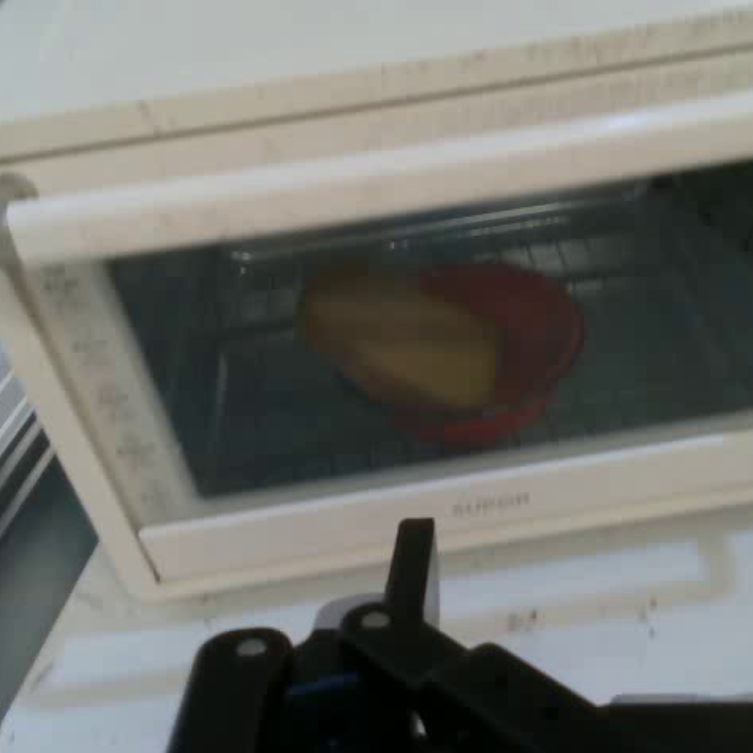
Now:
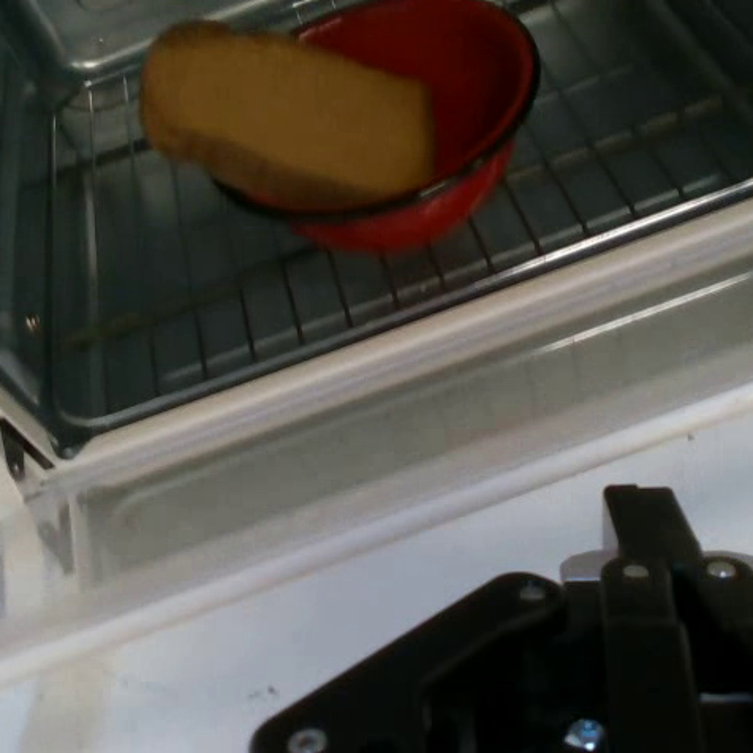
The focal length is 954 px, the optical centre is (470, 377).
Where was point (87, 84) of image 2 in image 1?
[242, 271]
